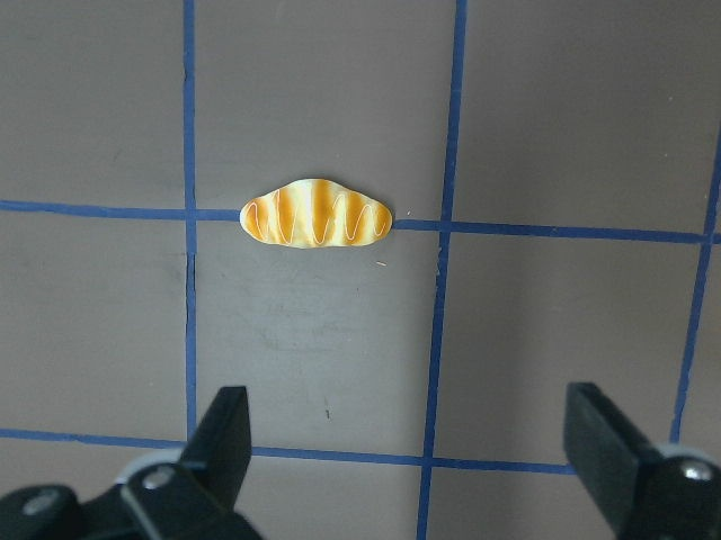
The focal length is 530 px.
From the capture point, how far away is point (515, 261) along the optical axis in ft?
1.606

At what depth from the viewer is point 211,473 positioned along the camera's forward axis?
0.110 m

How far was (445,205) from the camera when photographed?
1.585 ft

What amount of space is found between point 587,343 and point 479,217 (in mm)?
160

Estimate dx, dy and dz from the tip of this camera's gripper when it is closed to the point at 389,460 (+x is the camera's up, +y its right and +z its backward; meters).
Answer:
(-0.155, 0.008, -0.371)

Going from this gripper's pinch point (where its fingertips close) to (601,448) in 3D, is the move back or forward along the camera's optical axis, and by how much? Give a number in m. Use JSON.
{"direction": "back", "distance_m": 0.036}

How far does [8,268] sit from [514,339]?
19.43 inches

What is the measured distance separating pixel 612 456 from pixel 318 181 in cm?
37.6

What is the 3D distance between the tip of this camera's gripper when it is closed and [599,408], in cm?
5.5

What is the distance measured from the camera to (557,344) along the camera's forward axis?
50.2 cm

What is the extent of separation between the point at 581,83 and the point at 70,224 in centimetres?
48.7

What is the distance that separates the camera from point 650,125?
46.3 centimetres

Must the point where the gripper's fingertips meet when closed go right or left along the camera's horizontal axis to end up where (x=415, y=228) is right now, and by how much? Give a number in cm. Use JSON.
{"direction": "right", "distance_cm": 3.0}

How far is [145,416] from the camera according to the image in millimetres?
532

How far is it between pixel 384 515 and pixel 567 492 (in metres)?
0.186

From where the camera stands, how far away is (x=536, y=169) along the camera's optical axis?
18.68 inches

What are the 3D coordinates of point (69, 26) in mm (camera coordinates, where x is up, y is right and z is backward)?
(217, -268, -468)

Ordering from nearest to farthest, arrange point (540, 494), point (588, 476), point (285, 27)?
point (588, 476) → point (285, 27) → point (540, 494)

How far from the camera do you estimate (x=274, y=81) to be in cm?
47.0

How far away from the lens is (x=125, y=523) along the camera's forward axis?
9.5 cm

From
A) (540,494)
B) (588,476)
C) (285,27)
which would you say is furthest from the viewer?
(540,494)

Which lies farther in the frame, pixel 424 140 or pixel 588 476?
pixel 424 140

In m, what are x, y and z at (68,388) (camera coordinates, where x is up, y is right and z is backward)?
(-0.122, -0.304, -0.530)

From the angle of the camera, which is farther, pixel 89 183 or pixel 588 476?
pixel 89 183

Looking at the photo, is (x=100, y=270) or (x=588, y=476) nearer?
(x=588, y=476)

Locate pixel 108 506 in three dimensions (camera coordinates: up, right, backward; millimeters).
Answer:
(-45, -49, -98)

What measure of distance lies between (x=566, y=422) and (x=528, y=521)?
0.458 m
